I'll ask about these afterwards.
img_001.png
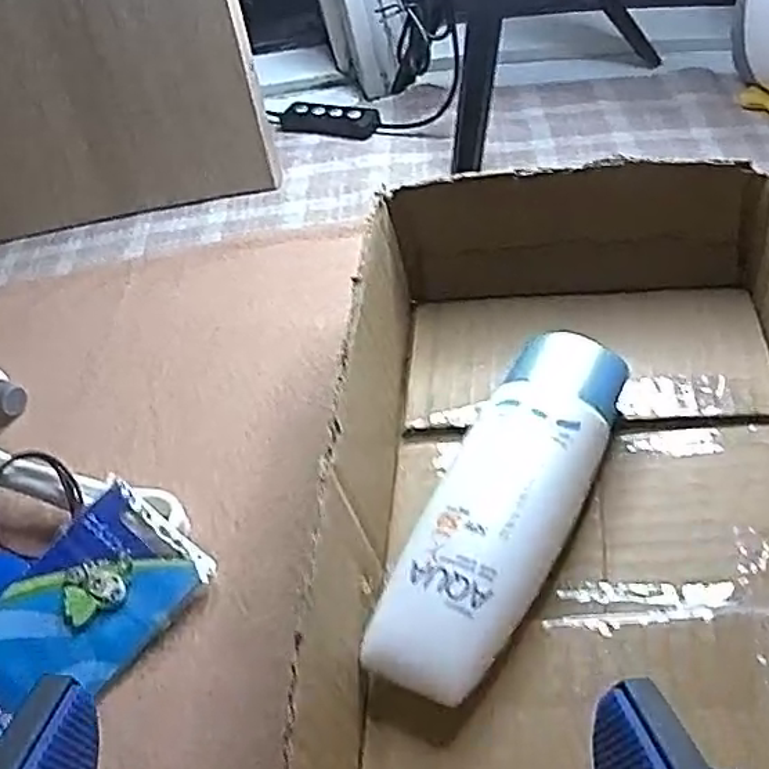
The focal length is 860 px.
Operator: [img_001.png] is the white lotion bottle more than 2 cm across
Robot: yep
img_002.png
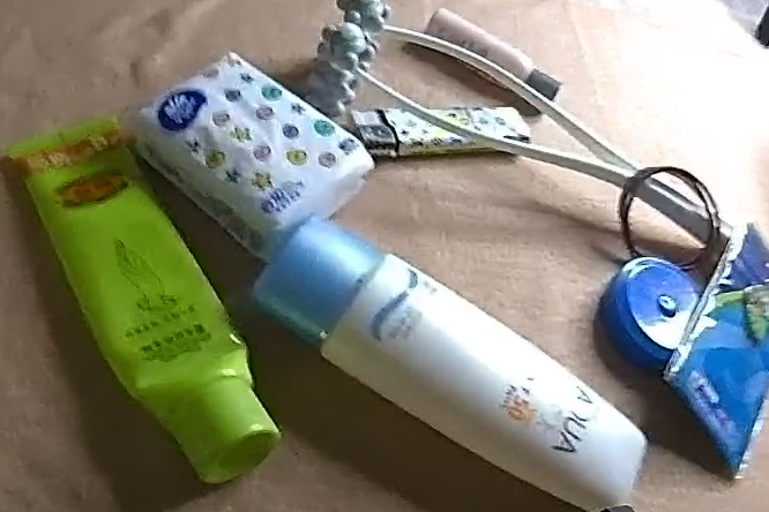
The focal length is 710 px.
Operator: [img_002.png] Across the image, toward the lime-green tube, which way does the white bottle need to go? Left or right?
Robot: left
